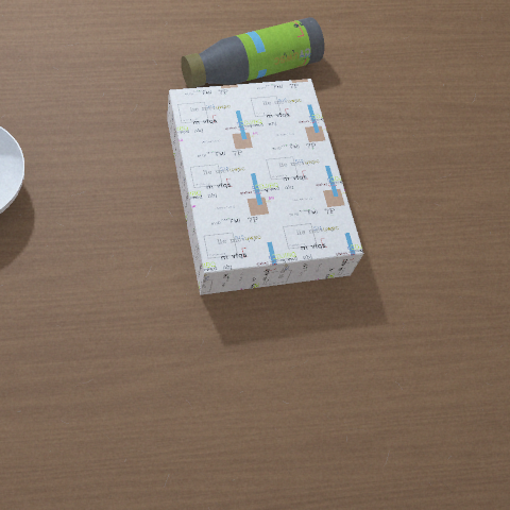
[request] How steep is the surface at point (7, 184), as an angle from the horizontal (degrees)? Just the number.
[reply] 36
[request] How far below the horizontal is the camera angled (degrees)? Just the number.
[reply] 62
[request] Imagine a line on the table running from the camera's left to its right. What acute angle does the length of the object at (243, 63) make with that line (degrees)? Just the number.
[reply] 24
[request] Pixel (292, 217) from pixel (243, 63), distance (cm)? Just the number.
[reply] 16.9
